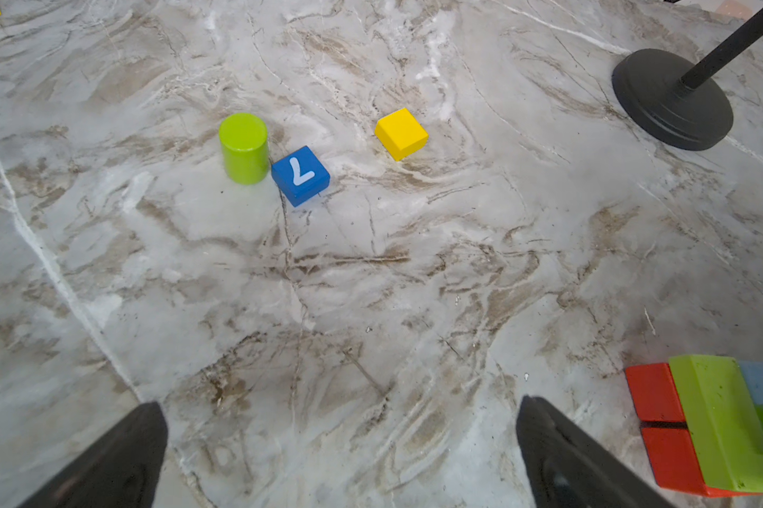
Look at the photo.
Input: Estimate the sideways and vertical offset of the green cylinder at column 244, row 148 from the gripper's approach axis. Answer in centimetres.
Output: 6 cm left, 3 cm up
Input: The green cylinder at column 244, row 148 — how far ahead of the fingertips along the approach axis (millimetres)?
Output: roughly 155 mm
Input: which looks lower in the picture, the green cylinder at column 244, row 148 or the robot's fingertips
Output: the robot's fingertips
